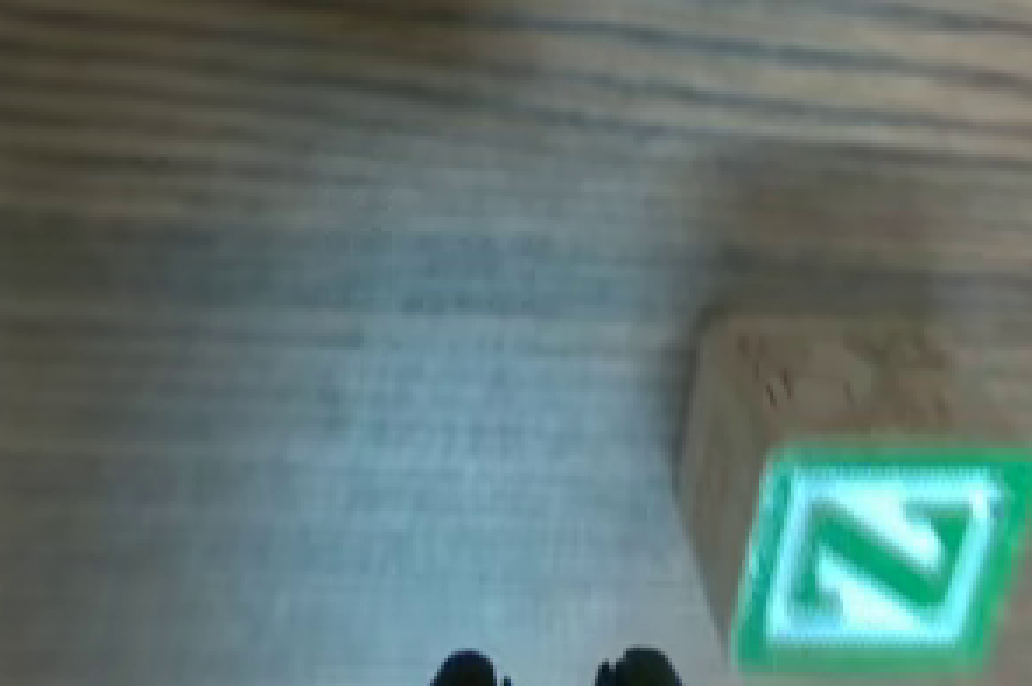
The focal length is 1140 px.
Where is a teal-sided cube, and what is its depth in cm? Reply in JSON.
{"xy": [858, 467], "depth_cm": 11.7}
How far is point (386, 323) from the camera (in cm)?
13.7
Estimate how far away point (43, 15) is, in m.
0.117
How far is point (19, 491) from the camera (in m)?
0.144
